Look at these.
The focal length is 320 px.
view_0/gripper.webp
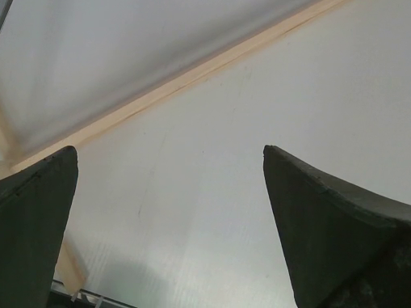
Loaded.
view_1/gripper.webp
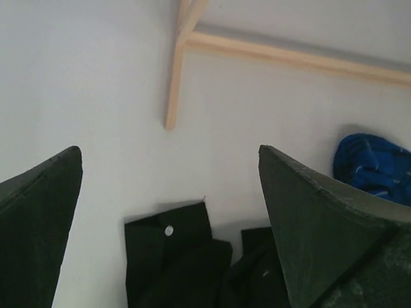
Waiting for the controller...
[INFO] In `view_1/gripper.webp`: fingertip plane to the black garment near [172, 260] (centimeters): 3.6
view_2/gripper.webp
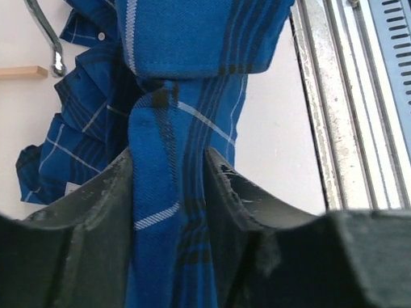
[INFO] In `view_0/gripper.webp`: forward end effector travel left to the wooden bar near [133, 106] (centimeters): 13.6
